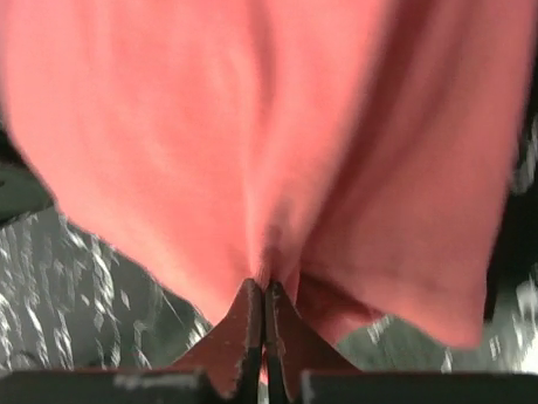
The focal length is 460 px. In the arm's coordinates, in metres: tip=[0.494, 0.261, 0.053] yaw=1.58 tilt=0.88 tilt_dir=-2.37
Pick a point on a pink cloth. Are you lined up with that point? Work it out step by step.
Pink cloth: at (294, 114)
Spot straight below the gripper: (298, 272)
Error right in the image ≈ -0.003 m
Error up in the image ≈ 0.055 m
Image right, in the arm's axes = (cos(yaw), sin(yaw)) = (cos(1.58), sin(1.58)) = (-0.009, 1.000)
Image up, in the arm's axes = (-sin(yaw), cos(yaw)) = (-1.000, -0.009)
Move = error right · image right + error up · image up = -0.003 · (-0.009, 1.000) + 0.055 · (-1.000, -0.009) = (-0.055, -0.003) m
Target = tip + move = (0.494, 0.261) + (-0.055, -0.003) = (0.439, 0.258) m
Length of the move = √((-0.055)² + (-0.003)²) = 0.055 m
Lined up (within 0.02 m)? 0.055 ≥ 0.02, so no
